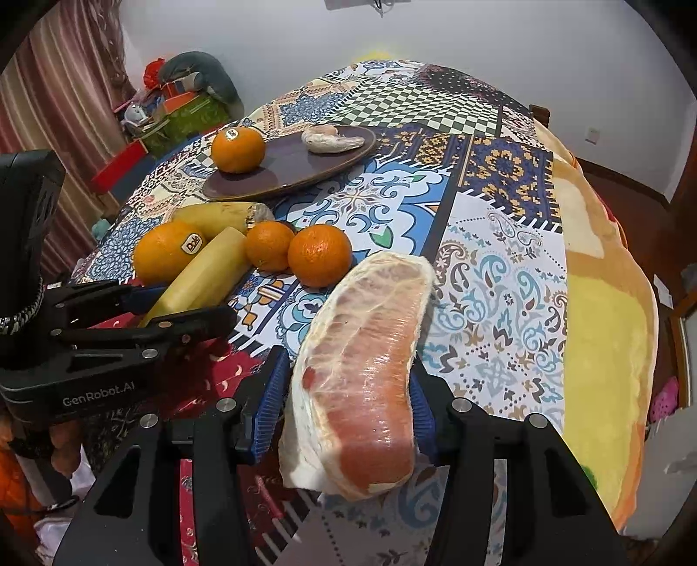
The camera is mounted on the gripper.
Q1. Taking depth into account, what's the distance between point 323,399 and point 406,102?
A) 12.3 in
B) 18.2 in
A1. B

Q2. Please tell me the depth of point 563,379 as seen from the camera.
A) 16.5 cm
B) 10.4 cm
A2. B

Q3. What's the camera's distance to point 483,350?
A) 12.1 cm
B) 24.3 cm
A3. A

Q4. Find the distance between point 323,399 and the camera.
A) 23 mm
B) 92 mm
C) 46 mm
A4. B

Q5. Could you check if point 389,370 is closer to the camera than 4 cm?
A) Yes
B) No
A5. B

